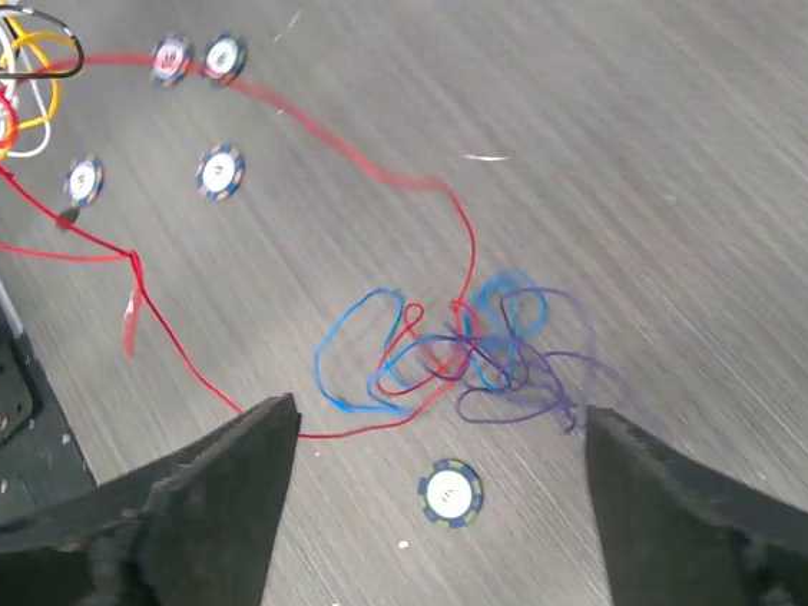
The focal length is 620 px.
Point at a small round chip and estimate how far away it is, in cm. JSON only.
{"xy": [225, 56], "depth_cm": 45.7}
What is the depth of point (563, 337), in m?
0.354
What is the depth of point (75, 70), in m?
0.509
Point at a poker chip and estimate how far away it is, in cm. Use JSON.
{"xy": [449, 487], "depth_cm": 36.7}
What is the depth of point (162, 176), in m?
0.470
